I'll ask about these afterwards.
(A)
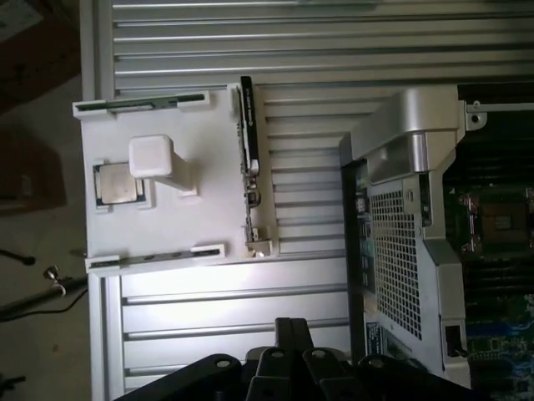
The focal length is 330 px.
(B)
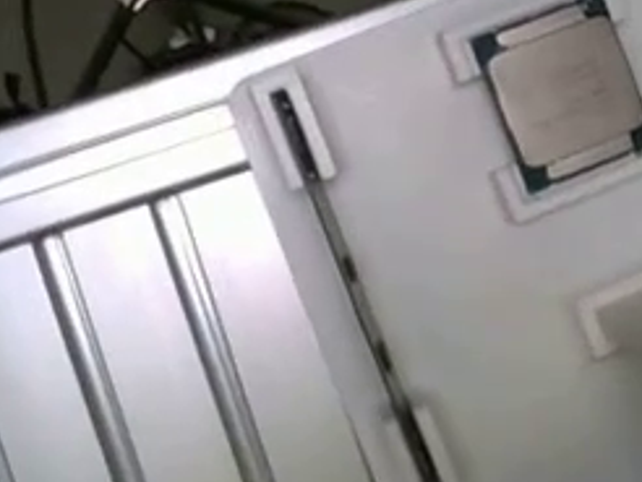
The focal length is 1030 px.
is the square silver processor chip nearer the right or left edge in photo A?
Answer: Left
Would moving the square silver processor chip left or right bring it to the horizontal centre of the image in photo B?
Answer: Left
